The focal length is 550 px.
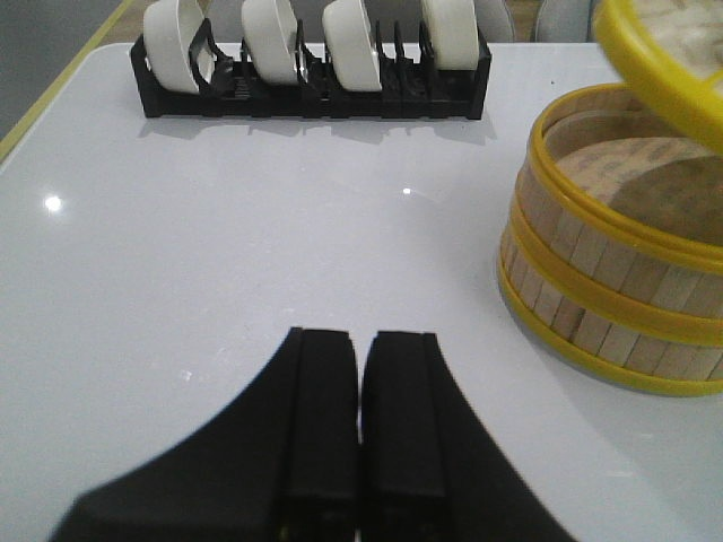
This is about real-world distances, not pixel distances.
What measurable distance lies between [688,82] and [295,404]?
0.250 m

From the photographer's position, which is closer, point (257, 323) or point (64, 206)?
point (257, 323)

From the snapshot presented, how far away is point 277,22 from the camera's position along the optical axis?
61.8cm

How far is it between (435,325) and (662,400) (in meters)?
0.164

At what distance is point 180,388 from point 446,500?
1.152 feet

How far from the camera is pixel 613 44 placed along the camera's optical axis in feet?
0.912

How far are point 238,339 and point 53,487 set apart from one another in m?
0.145

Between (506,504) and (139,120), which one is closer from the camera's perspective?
(506,504)

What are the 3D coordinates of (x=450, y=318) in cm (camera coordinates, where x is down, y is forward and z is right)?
(5.8, 43.9, 6.9)

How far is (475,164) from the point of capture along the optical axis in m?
0.606

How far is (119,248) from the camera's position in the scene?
19.32 inches

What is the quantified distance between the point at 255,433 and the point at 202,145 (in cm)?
58.6

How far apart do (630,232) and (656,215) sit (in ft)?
0.061

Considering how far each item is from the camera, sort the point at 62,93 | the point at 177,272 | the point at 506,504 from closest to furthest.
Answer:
the point at 506,504
the point at 177,272
the point at 62,93

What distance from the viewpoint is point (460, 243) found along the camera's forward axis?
507 mm

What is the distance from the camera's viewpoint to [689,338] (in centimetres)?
35.0

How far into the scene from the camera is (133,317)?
17.04 inches

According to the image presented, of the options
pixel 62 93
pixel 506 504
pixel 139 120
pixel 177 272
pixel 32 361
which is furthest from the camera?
pixel 62 93

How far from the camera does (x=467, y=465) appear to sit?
0.076 m

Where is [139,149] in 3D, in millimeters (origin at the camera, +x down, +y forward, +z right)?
(-106, 611, -245)

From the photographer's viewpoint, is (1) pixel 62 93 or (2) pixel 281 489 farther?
(1) pixel 62 93

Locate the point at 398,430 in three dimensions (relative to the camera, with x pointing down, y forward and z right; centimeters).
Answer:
(2.7, 8.2, 0.5)

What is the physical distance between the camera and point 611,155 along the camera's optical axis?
0.379 m
